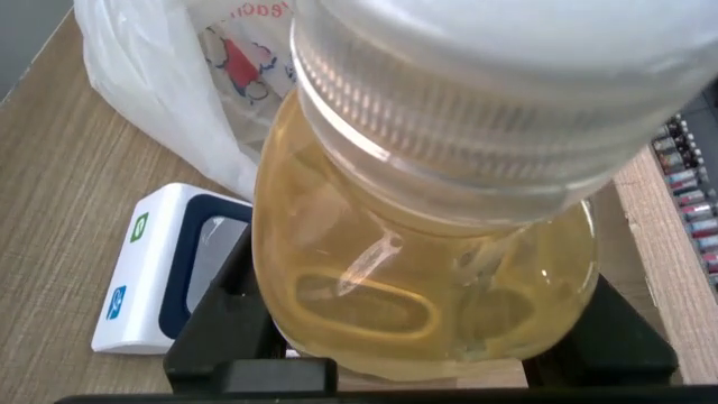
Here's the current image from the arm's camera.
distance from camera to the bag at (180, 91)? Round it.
About 9 in

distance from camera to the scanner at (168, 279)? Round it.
About 8 in

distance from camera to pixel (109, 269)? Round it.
About 9 in

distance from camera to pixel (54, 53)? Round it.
About 9 in

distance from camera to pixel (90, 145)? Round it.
About 9 in

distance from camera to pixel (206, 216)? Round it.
About 9 in

